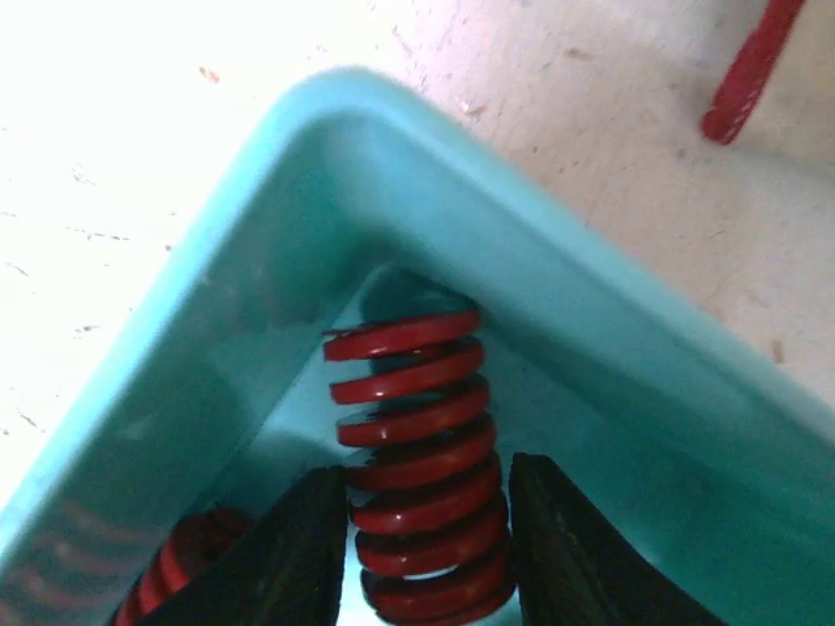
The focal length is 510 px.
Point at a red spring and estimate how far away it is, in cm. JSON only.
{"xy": [431, 515], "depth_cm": 8.0}
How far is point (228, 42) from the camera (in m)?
0.11
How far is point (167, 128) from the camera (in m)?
0.11
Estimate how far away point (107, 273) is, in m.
0.11
